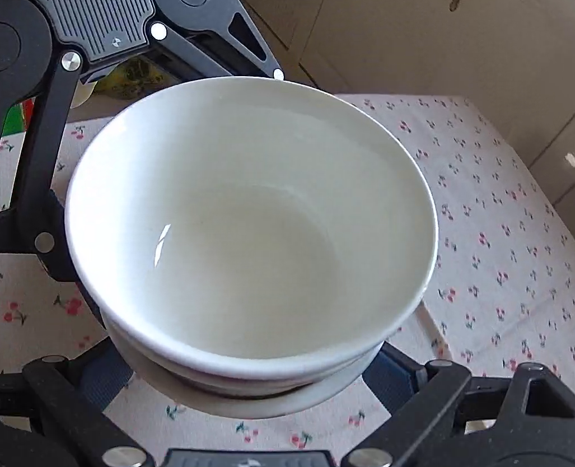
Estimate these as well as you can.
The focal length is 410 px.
Query: Report the depth value at the point at column 172, row 150. (Unit: cm) No need to be exact.
Result: 14 centimetres
Query: How long would a straight line from the point at column 202, row 83 to the point at column 369, row 152 be in cm? No need to be exact.
Result: 6 centimetres
Query: Please compute the straight-line distance between the point at column 146, row 226 and the point at column 172, row 150. (Unit: cm) No need to be exact.
Result: 3 centimetres
Query: how far is it the point at column 341, row 289 to the point at column 250, row 85
(Unit: cm) No need to be exact.
Result: 8 centimetres
Query: depth of the point at column 250, row 85
(Unit: cm) No need to be exact.
Result: 14 centimetres
Query: For this image, determine the depth of the point at column 34, row 80. (Unit: cm) No need to be exact.
Result: 11 centimetres
Query: For this image, determine the depth of the point at column 369, row 152. (Unit: cm) No need to be exact.
Result: 14 centimetres
Query: How much distance separates the camera from the point at column 341, row 289 in cm? No need to be exact.
Result: 14 centimetres
